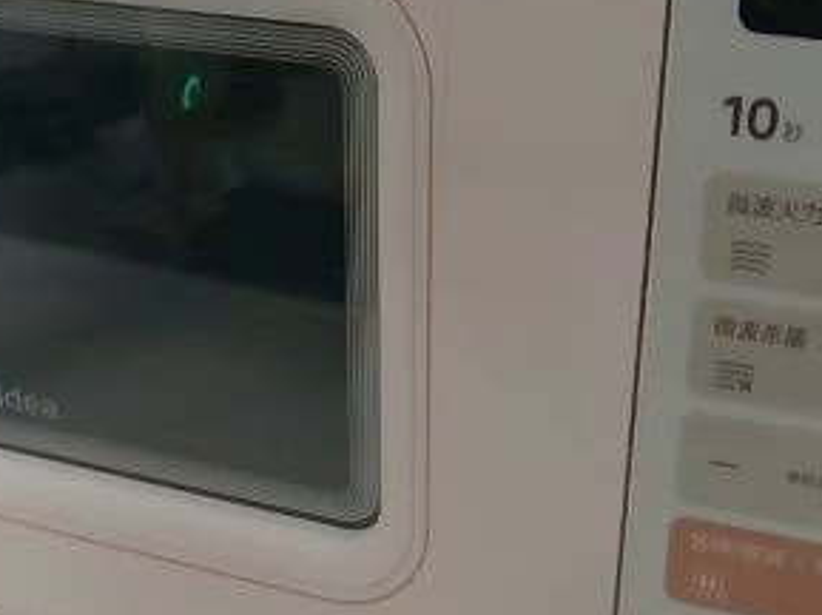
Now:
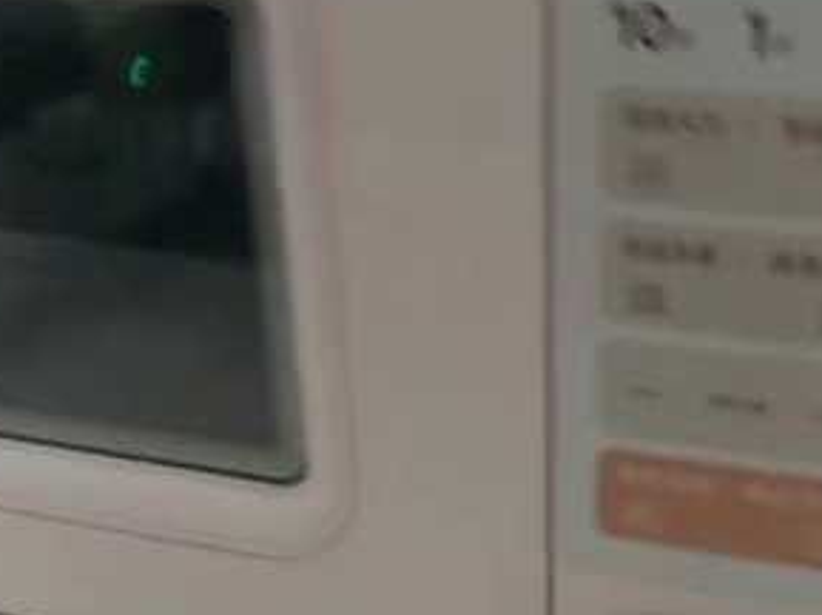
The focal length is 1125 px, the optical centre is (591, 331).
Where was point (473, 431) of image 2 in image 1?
[549, 490]
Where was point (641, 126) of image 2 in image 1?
[744, 212]
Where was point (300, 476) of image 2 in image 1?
[370, 521]
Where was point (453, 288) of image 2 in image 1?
[543, 353]
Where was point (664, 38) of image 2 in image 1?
[773, 130]
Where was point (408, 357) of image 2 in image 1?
[491, 415]
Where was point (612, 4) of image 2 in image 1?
[726, 95]
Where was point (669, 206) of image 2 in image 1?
[764, 288]
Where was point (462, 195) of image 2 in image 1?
[560, 264]
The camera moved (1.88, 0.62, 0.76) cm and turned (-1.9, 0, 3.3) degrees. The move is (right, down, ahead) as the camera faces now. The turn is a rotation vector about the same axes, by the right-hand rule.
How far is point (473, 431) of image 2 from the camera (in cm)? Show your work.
In image 1: (549, 490)
Lens distortion: small
Without the rotation = (549, 490) rotated by (1.9, 0, -3.3) degrees = (557, 454)
Parallax in x = 557 - 473 = 84 px
Pixels from centre = 557 - 591 = -34 px
Depth = (focal length * move right - pixels from centre * move ahead) / parallax = (1125 * 1.88 - (-34) * 0.76) / 84 = (2115 - (-25.84)) / 84 = 2140.84 / 84 = 25.5 cm
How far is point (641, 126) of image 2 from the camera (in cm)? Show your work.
In image 1: (744, 212)
Lens distortion: small
Without the rotation = (744, 212) rotated by (1.9, 0, -3.3) degrees = (736, 165)
Parallax in x = 736 - 641 = 95 px
Pixels from centre = 736 - 591 = 145 px
Depth = (focal length * move right - pixels from centre * move ahead) / parallax = (1125 * 1.88 - 145 * 0.76) / 95 = (2115 - 110.2) / 95 = 2004.8 / 95 = 21.1 cm
